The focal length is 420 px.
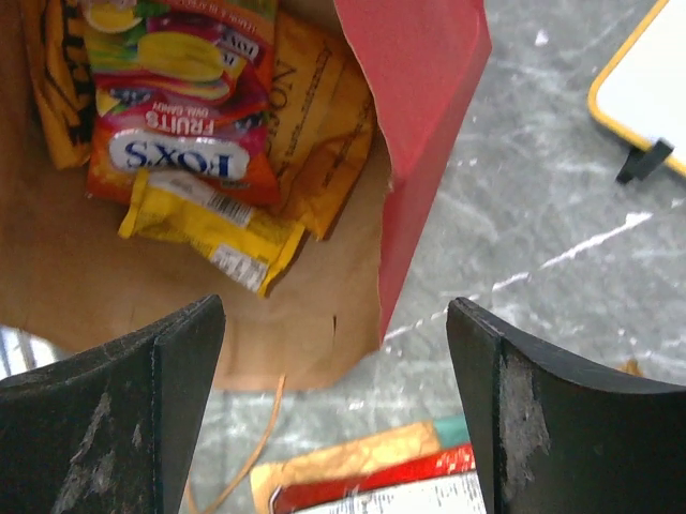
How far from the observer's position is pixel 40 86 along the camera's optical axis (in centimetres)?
27.0

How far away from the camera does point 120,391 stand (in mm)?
83

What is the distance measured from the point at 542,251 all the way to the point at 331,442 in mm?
219

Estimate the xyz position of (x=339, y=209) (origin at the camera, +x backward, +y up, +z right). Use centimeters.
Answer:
(-32.6, 3.5, -0.9)

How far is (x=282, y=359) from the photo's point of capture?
12.28 inches

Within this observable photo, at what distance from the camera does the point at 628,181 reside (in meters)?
0.33

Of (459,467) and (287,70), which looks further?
(287,70)

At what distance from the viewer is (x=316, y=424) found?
31.0cm

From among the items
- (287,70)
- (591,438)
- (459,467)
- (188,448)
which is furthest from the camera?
(287,70)

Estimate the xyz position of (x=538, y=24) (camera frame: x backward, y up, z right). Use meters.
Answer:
(-0.376, 0.207, 0.169)

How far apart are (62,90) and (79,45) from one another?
0.103ft

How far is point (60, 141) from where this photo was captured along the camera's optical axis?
28.5cm

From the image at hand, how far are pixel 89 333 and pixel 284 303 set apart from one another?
0.14 metres

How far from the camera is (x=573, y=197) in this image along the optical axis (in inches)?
13.39

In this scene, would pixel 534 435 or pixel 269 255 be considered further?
pixel 269 255

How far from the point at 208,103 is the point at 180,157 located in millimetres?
44

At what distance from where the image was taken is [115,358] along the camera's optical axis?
83mm

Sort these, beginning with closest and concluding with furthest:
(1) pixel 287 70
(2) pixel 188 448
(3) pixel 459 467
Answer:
(2) pixel 188 448 → (3) pixel 459 467 → (1) pixel 287 70

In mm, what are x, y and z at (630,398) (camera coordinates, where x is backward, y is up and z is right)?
(-55, -19, 37)

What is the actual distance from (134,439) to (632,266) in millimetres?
359

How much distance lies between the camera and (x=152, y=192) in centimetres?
29.0
